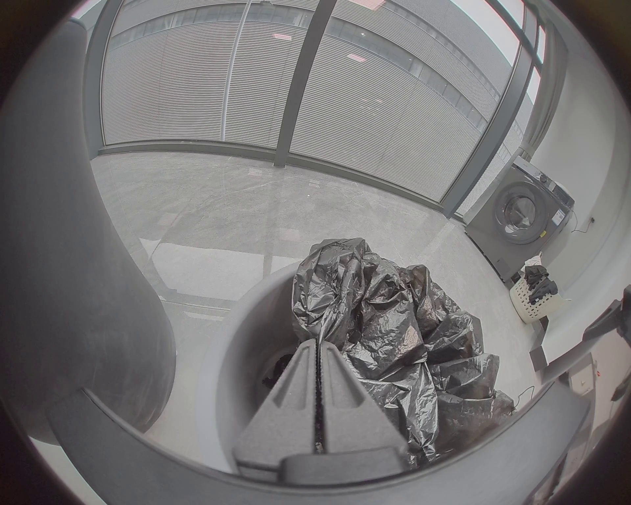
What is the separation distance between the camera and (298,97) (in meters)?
0.652

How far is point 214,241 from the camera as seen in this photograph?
41.7 cm

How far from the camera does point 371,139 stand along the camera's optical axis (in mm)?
908

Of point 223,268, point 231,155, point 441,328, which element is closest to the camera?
point 441,328

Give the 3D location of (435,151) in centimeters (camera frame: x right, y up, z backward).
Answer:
(86.1, 73.2, -94.4)

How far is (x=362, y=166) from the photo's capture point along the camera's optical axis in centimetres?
103.9

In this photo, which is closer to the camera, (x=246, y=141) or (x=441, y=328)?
(x=441, y=328)

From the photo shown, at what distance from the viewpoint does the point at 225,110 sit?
0.699m

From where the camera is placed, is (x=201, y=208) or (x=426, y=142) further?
(x=426, y=142)

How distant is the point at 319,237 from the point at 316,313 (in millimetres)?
441

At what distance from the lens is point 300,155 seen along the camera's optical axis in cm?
95.6

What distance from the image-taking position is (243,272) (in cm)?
38.2

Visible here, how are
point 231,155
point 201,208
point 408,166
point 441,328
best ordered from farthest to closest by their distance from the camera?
point 408,166
point 231,155
point 201,208
point 441,328

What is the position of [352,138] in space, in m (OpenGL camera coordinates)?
(0.224, 0.696, -0.902)

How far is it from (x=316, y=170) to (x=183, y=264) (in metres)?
0.879

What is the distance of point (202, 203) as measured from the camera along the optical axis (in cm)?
50.2

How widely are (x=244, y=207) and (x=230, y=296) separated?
334mm

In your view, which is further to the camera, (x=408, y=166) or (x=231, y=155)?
(x=408, y=166)

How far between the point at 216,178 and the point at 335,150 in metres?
0.709

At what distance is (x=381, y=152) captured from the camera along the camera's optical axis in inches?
38.09

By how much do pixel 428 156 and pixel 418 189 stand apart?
28.0 centimetres

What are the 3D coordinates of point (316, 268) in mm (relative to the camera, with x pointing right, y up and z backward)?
(0, -12, -132)

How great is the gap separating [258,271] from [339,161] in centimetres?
92.7
